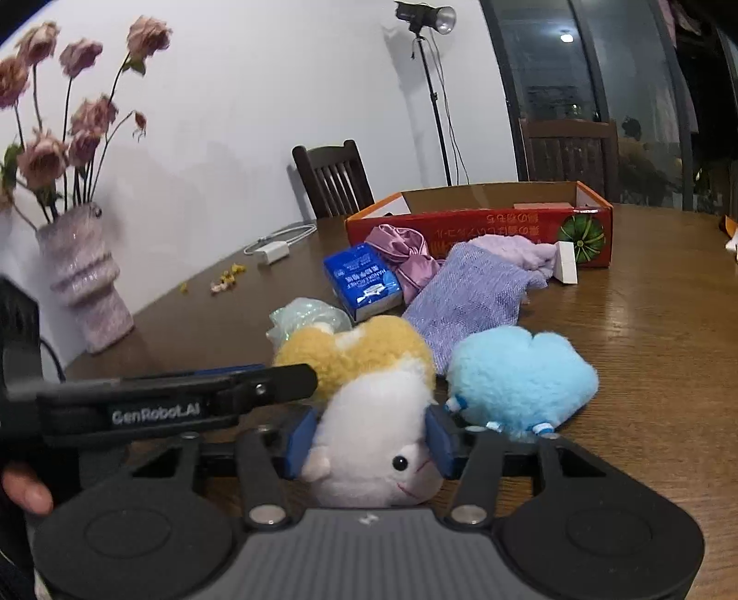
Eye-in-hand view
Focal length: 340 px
(1) When you look at this picture and think about how far things are from the camera, which would you say is nearer, the blue plush seen at (521, 376) or pixel (495, 84)?
Solution: the blue plush seen at (521, 376)
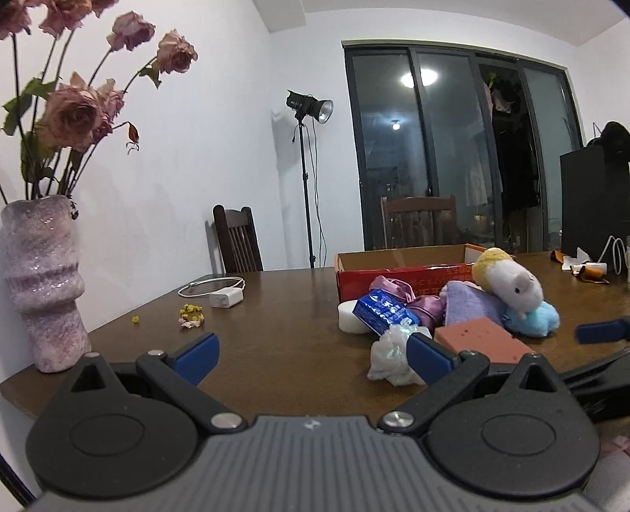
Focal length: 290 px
(2) When you look at this picture and think about how far things are from the camera, which would you say is nearer, the brown wooden desk seen at (291, 315) or pixel (540, 104)?
Solution: the brown wooden desk seen at (291, 315)
